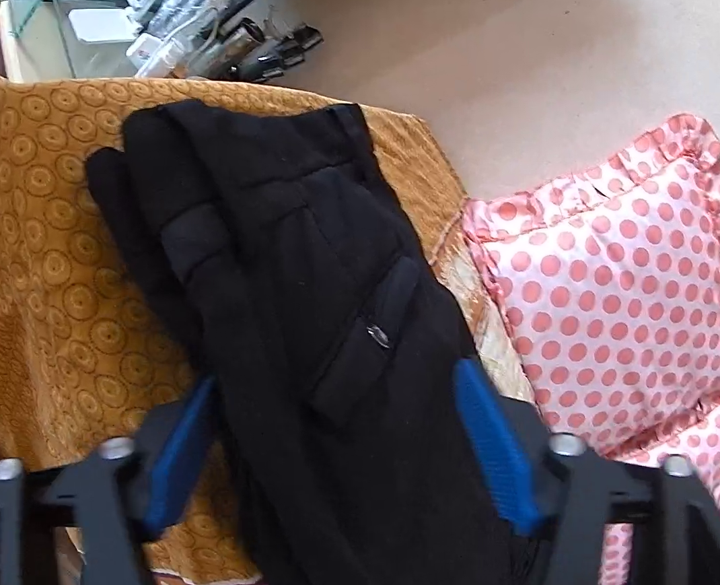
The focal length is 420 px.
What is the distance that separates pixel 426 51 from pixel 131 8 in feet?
1.526

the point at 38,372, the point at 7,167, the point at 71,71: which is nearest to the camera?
the point at 7,167

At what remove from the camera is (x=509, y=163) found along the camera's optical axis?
0.597 m

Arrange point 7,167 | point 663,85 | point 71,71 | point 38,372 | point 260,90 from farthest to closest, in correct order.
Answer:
point 663,85 > point 71,71 > point 260,90 > point 38,372 > point 7,167

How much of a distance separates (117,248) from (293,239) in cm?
6.5

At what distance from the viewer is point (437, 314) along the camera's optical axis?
234 mm

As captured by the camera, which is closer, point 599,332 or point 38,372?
point 38,372

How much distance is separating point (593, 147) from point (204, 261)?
0.626 metres

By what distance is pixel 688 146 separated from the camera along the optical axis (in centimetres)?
45.9

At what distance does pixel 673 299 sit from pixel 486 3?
537mm

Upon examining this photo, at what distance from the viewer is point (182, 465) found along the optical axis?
7.9 cm

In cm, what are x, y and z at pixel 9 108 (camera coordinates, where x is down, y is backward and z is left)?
(-5.9, -9.0, 11.6)

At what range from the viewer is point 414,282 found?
0.727ft

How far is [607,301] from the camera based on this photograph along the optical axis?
0.498 metres

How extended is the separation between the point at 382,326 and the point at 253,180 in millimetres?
84

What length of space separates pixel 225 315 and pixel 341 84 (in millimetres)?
646

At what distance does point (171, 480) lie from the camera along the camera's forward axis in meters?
0.072

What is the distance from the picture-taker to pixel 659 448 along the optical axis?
58.4 cm

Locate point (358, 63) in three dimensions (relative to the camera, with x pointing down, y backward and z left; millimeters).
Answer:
(-384, -623, 0)

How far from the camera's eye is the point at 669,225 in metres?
0.465

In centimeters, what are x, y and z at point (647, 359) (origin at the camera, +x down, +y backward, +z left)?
(11.0, -51.1, -43.4)

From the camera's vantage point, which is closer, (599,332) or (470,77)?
(599,332)

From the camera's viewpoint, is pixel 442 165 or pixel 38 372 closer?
pixel 38 372
